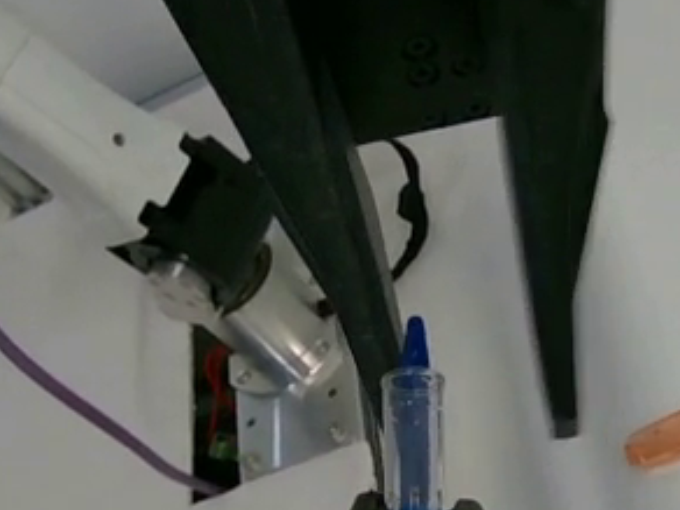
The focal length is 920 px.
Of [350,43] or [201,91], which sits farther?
[201,91]

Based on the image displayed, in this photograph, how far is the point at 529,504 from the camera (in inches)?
18.95

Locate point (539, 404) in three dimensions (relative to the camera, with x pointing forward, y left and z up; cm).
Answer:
(51.5, -11.5, -8.6)

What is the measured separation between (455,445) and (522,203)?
390mm

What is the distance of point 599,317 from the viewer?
0.529 meters

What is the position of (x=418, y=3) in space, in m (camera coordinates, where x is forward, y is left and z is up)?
(0.167, -0.014, 0.043)

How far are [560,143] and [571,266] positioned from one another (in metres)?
0.021

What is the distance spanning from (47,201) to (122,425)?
0.968 feet

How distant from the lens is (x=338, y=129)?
16.1cm

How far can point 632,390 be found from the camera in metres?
0.492

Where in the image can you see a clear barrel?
[413,431]

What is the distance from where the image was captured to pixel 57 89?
0.470 m

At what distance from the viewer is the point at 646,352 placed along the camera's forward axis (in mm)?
502

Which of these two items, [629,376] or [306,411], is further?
[306,411]

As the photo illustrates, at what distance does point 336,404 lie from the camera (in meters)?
0.571

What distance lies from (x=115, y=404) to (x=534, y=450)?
12.68 inches

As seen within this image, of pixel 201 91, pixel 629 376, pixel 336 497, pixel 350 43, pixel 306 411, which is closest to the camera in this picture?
pixel 350 43

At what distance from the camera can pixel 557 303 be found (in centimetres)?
15.7
